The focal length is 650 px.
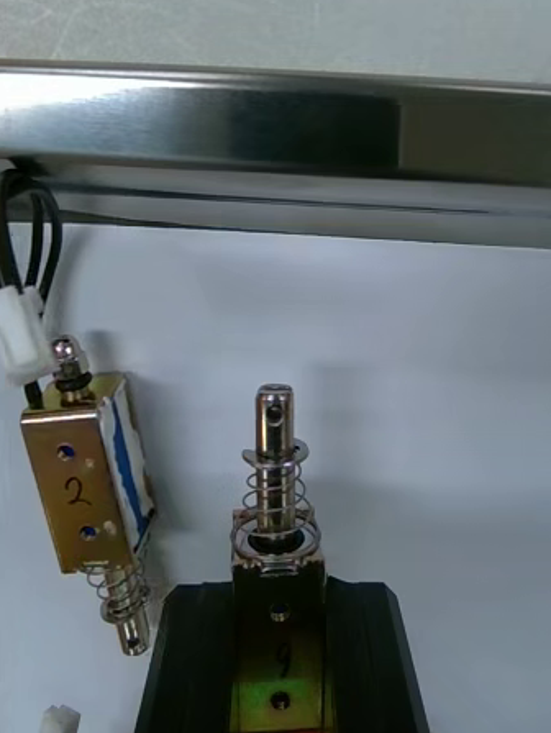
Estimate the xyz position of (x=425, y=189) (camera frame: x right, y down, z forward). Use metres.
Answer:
(0.019, -0.022, 0.079)

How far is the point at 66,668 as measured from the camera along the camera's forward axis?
140 mm

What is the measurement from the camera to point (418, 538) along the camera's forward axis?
12.6cm

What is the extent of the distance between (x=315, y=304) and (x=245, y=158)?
40 millimetres

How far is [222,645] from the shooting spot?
92 millimetres

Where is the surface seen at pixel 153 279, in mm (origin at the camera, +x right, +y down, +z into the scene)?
(-21, -15, 110)

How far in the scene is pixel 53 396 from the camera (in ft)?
0.357

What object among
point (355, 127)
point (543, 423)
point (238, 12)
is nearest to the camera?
point (355, 127)

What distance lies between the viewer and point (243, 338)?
11.3 centimetres

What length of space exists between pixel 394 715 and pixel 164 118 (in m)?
0.075

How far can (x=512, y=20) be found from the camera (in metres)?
0.095

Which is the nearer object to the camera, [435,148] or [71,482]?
[435,148]

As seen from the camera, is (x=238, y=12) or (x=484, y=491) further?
(x=484, y=491)

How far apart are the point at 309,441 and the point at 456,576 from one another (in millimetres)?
41

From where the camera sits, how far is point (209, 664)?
89 millimetres

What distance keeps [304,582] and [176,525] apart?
0.118 feet

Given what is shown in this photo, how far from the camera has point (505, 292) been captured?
0.358 ft

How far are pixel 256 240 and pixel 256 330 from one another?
16 millimetres

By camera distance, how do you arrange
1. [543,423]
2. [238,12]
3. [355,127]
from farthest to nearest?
[543,423], [238,12], [355,127]

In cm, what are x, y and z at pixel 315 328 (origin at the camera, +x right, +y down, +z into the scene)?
(0.7, -0.7, 11.2)

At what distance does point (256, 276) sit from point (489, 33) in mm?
54

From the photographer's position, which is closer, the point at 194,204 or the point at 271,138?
the point at 271,138

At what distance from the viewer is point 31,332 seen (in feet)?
0.203
